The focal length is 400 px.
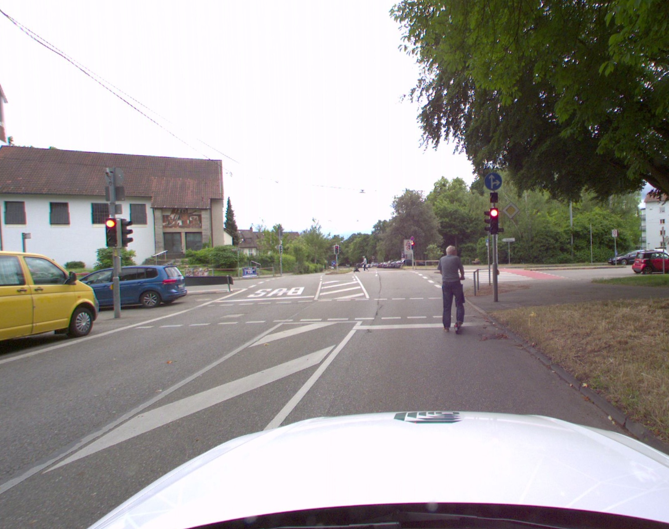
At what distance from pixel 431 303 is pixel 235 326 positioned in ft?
20.4

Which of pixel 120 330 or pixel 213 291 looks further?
pixel 213 291

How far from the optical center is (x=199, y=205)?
48.0 meters

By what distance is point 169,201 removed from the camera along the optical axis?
47946mm

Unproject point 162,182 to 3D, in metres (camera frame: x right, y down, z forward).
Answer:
(-18.52, -9.24, 50.51)

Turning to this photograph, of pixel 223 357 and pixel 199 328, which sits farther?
pixel 199 328

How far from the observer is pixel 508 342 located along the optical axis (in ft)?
22.1

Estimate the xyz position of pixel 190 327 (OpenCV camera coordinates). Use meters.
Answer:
(-3.34, 1.53, 10.80)

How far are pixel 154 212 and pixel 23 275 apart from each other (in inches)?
1561

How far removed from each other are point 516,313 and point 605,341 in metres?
3.27

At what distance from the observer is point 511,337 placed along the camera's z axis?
685 cm

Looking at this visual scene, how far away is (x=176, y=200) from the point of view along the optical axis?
4818 cm

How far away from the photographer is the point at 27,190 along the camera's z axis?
151ft

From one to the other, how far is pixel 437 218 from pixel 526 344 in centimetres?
5005

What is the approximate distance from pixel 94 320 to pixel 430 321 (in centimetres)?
806

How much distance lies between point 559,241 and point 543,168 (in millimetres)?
31619

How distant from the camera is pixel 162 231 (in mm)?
47661

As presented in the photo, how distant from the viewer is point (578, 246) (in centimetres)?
3956

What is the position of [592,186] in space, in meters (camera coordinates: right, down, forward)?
(12.46, -3.76, 17.14)

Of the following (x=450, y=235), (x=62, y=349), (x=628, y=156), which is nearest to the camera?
(x=628, y=156)

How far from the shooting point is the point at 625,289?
40.8 feet

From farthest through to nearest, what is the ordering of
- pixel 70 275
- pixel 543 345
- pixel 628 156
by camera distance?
pixel 70 275 > pixel 628 156 > pixel 543 345

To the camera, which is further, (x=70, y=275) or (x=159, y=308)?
(x=159, y=308)
